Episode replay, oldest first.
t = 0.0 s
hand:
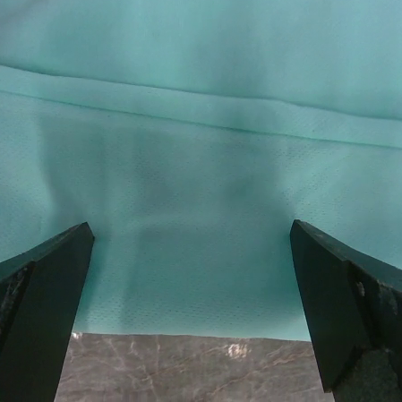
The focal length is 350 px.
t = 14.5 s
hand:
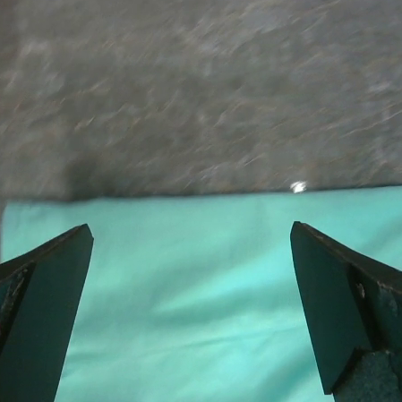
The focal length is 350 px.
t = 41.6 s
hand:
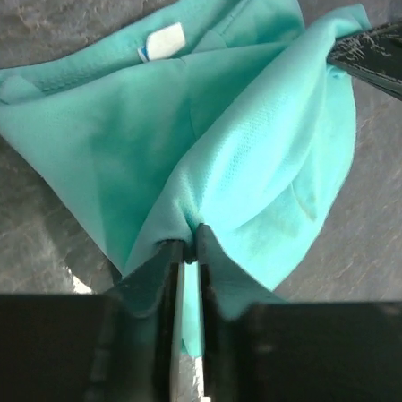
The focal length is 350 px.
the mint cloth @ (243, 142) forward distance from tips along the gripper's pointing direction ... 0.038 meters
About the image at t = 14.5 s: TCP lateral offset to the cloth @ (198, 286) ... right by 0.005 meters
